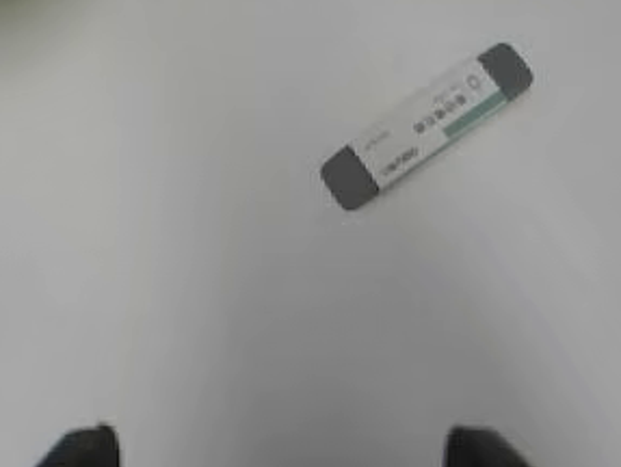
Depth of point column 310, row 11 from the viewer? Tell me briefly.
Answer:
The range from the camera to point column 310, row 11 is 311 millimetres.
Depth estimate for point column 24, row 336, please. Tell me briefly.
Answer:
Relative to the camera, point column 24, row 336 sits at a depth of 291 millimetres.
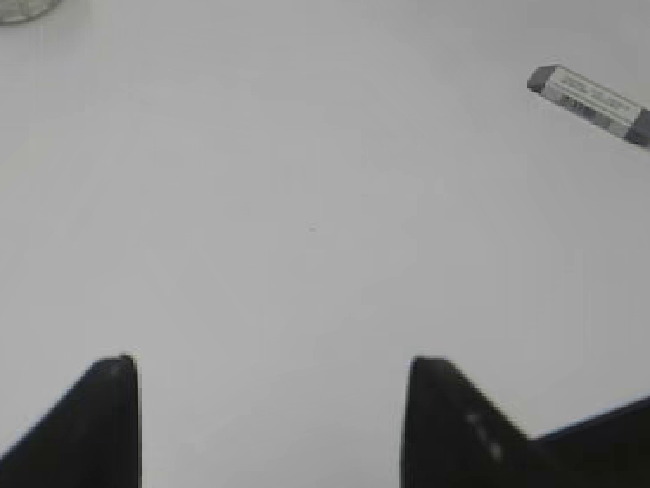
Depth of point column 52, row 471 from the viewer? Tell me briefly.
Answer:
The range from the camera to point column 52, row 471 is 86 millimetres.
Depth estimate for point column 377, row 417, please. Tell me briefly.
Answer:
Relative to the camera, point column 377, row 417 sits at a depth of 348 millimetres.
